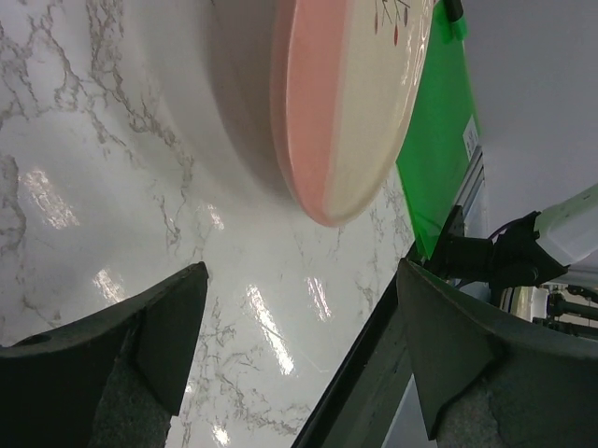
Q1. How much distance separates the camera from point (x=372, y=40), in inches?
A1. 9.0 in

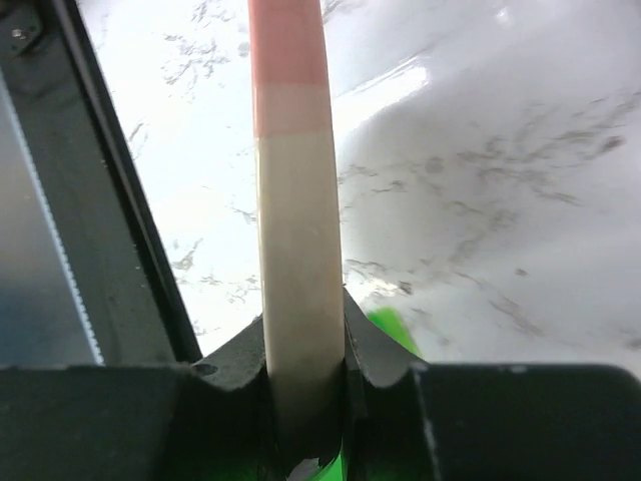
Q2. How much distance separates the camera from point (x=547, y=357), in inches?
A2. 10.5 in

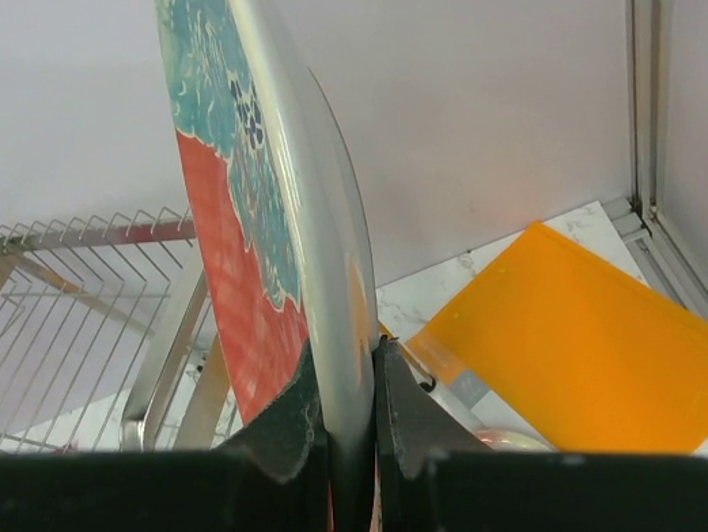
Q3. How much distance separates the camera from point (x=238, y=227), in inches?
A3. 9.4 in

